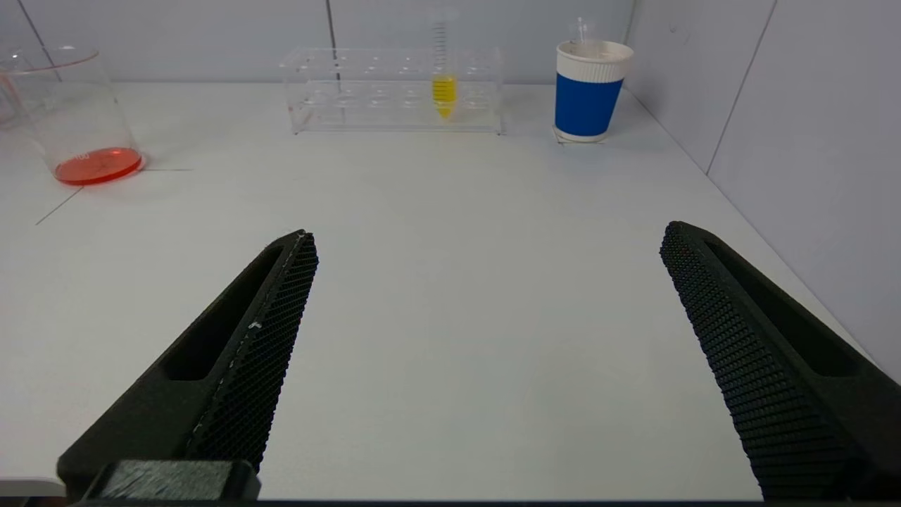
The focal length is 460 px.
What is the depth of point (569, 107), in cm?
47.9
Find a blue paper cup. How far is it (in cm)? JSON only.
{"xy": [593, 60], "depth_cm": 44.1}
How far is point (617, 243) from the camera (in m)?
0.358
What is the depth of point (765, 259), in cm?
34.6
